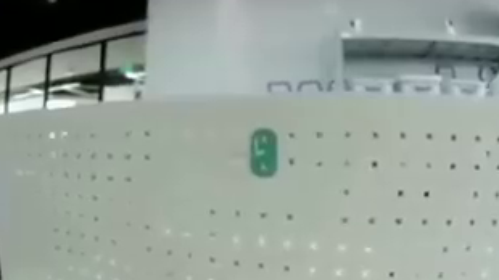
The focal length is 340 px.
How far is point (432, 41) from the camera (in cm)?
182.4
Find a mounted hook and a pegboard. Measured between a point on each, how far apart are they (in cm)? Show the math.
Mounted hook: at (261, 152), depth ~ 31.9 cm
Pegboard: at (332, 242), depth ~ 29.5 cm
Difference in the image plane ~ 10.6 cm
Depth difference = 31.9 - 29.5 = 2.4 cm
Total distance = sqrt(difference in the image plane**2 + depth difference**2) = sqrt(10.6**2 + 2.4**2) = 10.9 cm
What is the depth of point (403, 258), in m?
0.269
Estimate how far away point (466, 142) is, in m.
0.245
